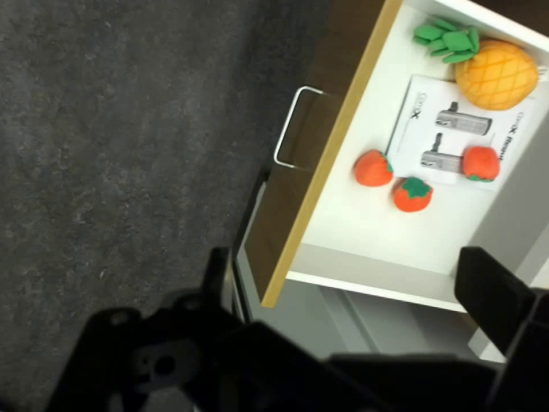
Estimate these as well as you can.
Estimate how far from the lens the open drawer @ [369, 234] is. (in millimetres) 672 mm, roughly.
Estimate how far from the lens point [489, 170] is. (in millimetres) 616 mm, roughly.
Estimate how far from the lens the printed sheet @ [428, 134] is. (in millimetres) 615 mm, roughly.
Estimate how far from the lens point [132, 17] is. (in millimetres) 1140 mm, roughly.
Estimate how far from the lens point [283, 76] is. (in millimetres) 1288 mm, roughly.
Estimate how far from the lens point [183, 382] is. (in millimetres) 116 mm, roughly.
